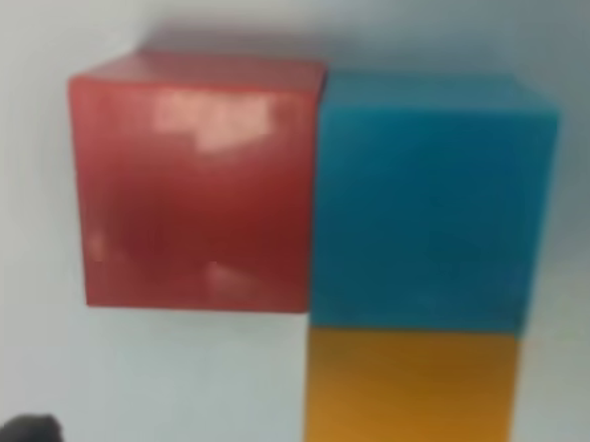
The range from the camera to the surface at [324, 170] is 13.0cm.
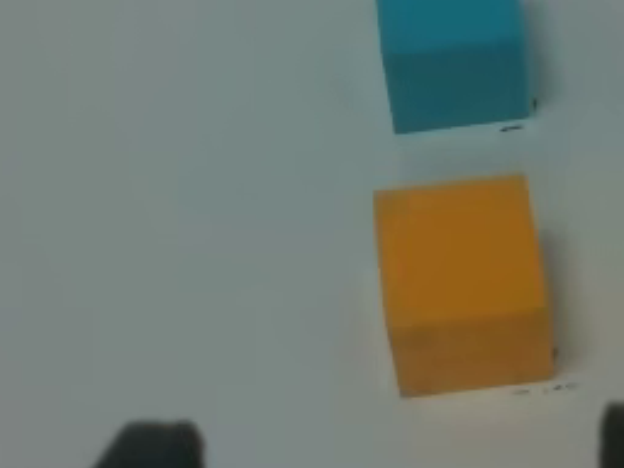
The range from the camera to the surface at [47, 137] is 46.1cm.
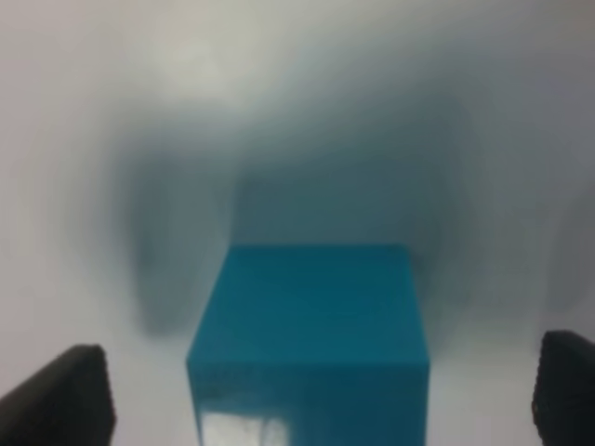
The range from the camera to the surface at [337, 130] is 11.8cm.
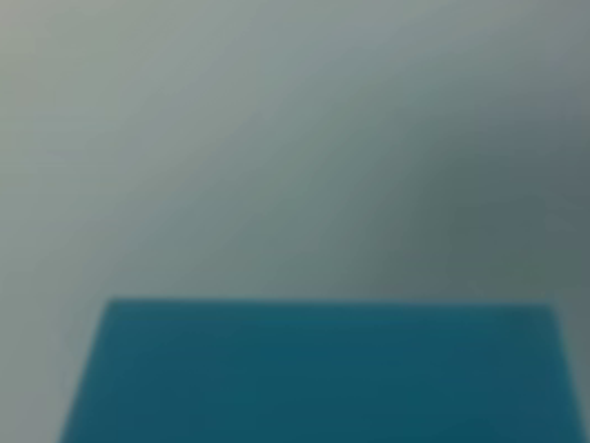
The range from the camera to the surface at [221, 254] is 23.6cm.
